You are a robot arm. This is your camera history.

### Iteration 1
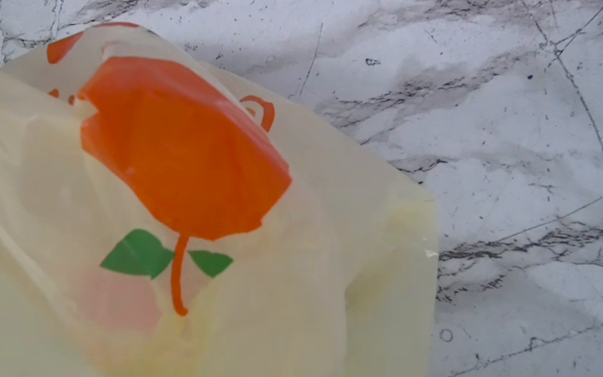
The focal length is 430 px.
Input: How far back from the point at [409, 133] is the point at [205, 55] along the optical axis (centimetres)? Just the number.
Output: 4.3
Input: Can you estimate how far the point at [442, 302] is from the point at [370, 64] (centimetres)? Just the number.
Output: 14.3
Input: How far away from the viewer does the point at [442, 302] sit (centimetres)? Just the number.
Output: 21.9
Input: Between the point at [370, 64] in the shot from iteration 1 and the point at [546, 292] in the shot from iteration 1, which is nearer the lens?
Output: point at [546, 292] in the shot from iteration 1

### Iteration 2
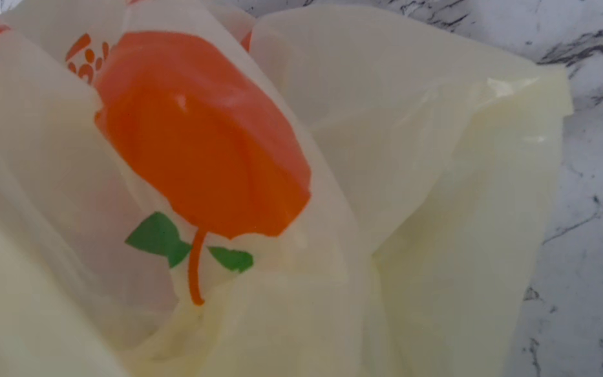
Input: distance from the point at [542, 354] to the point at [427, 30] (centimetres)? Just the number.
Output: 11.2
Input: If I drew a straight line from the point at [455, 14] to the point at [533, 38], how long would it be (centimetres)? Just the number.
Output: 2.9
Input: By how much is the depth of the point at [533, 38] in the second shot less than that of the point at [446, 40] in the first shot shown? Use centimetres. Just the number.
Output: 12.0
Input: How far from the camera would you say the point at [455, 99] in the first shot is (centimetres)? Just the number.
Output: 26.8
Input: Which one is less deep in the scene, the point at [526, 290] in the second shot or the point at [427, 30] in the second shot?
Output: point at [526, 290] in the second shot
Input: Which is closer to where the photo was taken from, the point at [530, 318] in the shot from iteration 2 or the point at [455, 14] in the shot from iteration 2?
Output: point at [530, 318] in the shot from iteration 2
